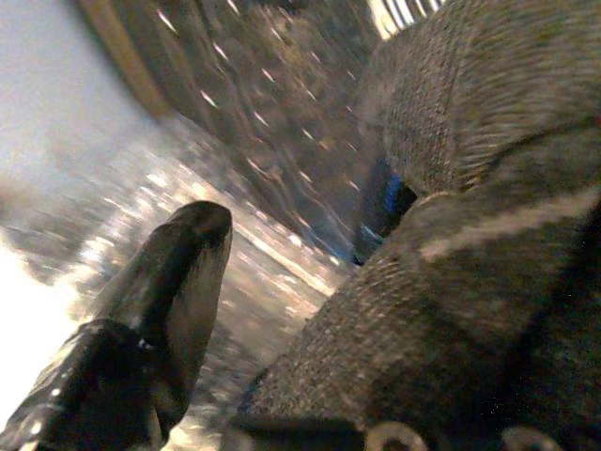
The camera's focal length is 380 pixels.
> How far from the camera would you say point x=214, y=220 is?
Point x=214, y=220 sits about 89 mm away.
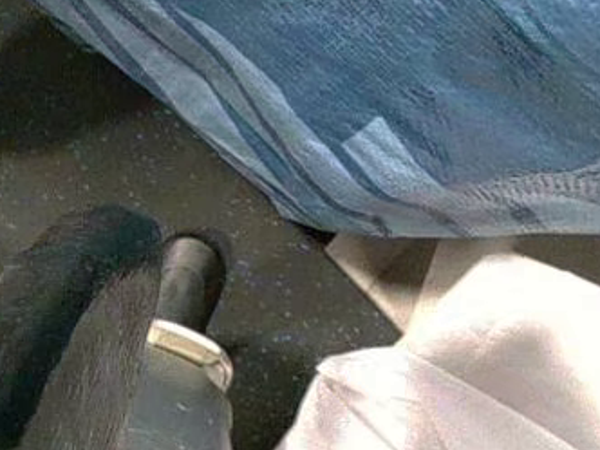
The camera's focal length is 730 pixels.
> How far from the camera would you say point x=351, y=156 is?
Point x=351, y=156 sits about 263 mm away.
